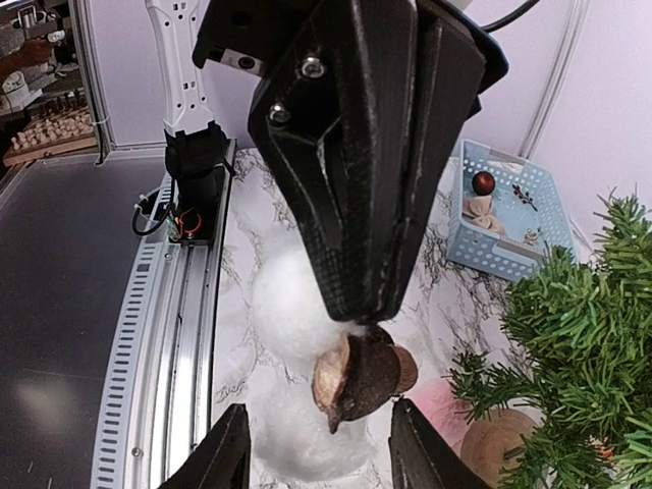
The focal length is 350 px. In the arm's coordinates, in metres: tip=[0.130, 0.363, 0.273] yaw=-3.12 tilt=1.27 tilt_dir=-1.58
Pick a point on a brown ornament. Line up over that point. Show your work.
Brown ornament: at (357, 382)
Going straight down, the gripper lands at: (321, 419)
Error right in the image ≈ 0.006 m
Error up in the image ≈ 0.000 m
Image right, in the arm's axes = (cos(yaw), sin(yaw)) = (cos(-3.12), sin(-3.12)) = (-1.000, -0.022)
Image up, in the arm's axes = (-sin(yaw), cos(yaw)) = (0.022, -1.000)
Move = error right * image right + error up * image up = 0.006 * (-1.000, -0.022) + 0.000 * (0.022, -1.000) = (-0.006, 0.000) m
Goal = tip + move = (0.130, 0.363) + (-0.006, 0.000) = (0.124, 0.363) m
Length of the move = sqrt((-0.006)^2 + 0.000^2) = 0.006 m
Lined up already (within 0.02 m)? 0.006 < 0.02, so yes
